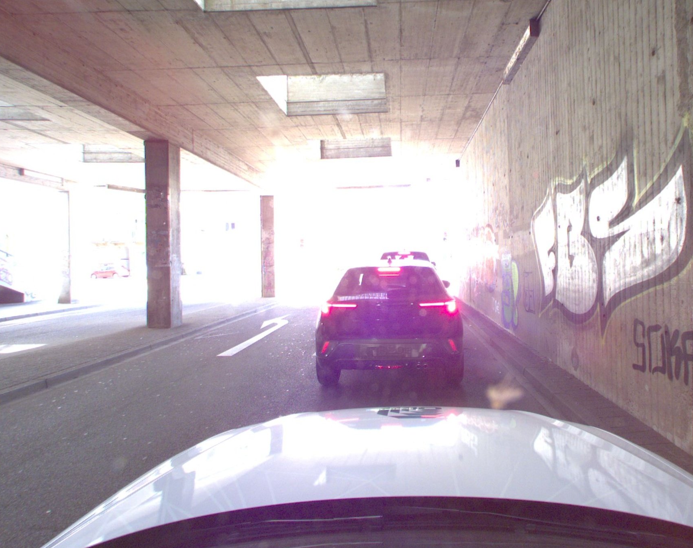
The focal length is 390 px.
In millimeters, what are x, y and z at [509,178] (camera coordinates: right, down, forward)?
(3108, -1780, 7000)

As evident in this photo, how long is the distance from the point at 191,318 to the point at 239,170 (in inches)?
191

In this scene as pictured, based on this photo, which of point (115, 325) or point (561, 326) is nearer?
point (561, 326)

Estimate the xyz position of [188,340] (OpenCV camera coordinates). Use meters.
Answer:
(-2.97, 1.25, 8.26)

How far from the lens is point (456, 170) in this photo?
13.7 m

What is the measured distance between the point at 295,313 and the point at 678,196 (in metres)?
10.1

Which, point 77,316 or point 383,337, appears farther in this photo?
point 77,316

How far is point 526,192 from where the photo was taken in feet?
19.7

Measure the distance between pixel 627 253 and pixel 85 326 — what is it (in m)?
11.9

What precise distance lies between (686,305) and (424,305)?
7.99ft

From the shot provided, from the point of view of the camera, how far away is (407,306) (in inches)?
177

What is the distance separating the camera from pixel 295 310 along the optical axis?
41.4 feet

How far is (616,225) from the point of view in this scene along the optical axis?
337 cm

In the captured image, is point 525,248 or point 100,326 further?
point 100,326

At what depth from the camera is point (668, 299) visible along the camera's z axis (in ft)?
8.85

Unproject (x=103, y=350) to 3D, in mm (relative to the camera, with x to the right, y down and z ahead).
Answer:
(-3898, 1215, 7222)

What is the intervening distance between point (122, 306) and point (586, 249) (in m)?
16.8

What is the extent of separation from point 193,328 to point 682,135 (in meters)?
9.12

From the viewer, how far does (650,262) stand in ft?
9.50

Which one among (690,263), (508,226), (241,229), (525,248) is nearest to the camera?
(690,263)

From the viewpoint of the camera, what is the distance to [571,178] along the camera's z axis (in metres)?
4.33

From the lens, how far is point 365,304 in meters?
4.50

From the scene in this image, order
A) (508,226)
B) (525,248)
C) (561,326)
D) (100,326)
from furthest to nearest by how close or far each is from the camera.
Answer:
1. (100,326)
2. (508,226)
3. (525,248)
4. (561,326)
